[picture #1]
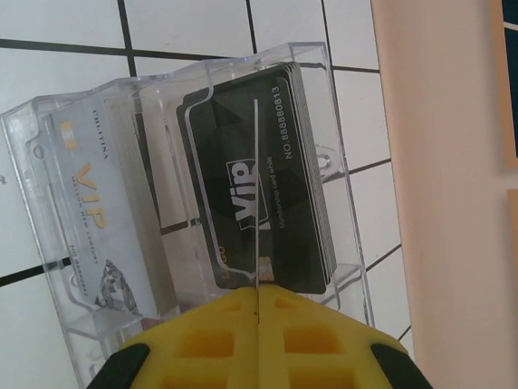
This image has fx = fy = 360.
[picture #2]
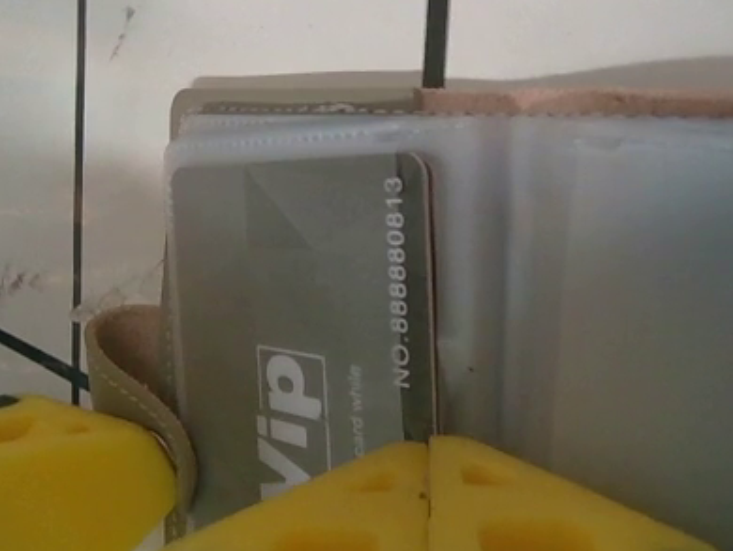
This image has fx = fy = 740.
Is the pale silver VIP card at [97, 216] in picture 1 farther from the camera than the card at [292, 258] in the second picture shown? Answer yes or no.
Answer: yes
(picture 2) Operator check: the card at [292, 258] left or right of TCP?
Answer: left
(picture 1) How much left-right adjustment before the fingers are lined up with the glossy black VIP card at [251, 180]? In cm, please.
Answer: left by 0.2
